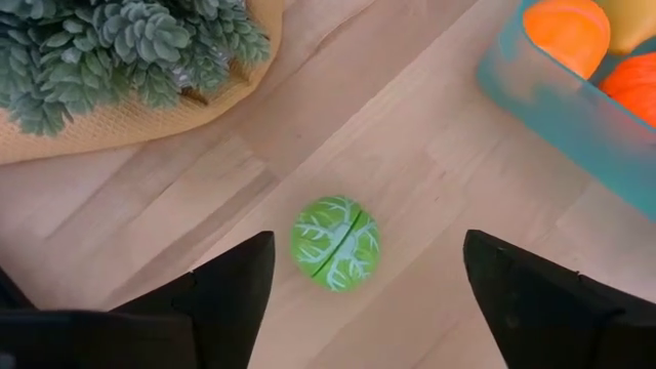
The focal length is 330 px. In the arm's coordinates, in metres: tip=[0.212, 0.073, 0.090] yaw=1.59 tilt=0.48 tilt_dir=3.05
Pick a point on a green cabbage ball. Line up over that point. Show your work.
Green cabbage ball: at (335, 243)
Spot straight below the gripper: (344, 240)
Error right in the image ≈ -0.004 m
Error up in the image ≈ -0.001 m
Image right, in the arm's axes = (cos(yaw), sin(yaw)) = (cos(1.59), sin(1.59)) = (-0.019, 1.000)
Image up, in the arm's axes = (-sin(yaw), cos(yaw)) = (-1.000, -0.019)
Move = error right × image right + error up × image up = -0.004 × (-0.019, 1.000) + (-0.001) × (-1.000, -0.019) = (0.001, -0.004) m
Goal = tip + move = (0.212, 0.073) + (0.001, -0.004) = (0.213, 0.069) m
Length of the move = √(0.001² + (-0.004)²) = 0.004 m
Lined up already (within 0.02 m)? 0.004 < 0.02, so yes
